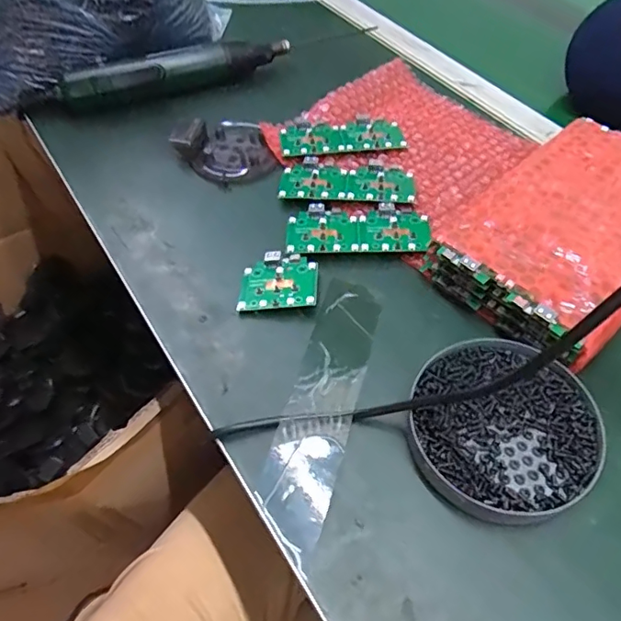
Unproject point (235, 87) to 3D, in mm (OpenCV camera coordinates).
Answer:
(-80, -239, 570)

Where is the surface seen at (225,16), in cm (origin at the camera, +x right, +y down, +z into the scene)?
(-10.5, -36.5, 66.0)

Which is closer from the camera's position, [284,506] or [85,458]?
[284,506]

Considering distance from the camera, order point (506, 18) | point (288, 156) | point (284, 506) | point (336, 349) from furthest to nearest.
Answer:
point (506, 18) > point (288, 156) > point (336, 349) > point (284, 506)

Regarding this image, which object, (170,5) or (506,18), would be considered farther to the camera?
(506,18)

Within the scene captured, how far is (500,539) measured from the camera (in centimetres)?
30.4

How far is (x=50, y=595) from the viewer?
638 millimetres

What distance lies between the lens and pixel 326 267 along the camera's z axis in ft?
1.369

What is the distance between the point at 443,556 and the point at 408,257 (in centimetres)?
21.9

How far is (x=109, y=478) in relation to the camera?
1.562ft

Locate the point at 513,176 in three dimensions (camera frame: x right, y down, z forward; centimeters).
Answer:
(16.0, -10.6, 42.1)

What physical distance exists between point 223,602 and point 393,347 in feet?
0.853

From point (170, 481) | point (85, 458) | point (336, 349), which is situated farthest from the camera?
point (170, 481)

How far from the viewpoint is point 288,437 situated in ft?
1.104

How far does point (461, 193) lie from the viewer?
1.539ft

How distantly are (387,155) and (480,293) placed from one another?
183mm

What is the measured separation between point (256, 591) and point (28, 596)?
0.349m

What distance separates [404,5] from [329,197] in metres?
0.604

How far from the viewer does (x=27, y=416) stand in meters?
0.946

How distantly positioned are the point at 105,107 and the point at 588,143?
0.447 meters

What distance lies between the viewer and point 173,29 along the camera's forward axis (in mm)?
571

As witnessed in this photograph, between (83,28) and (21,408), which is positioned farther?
(21,408)

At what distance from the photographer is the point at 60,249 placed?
3.137ft
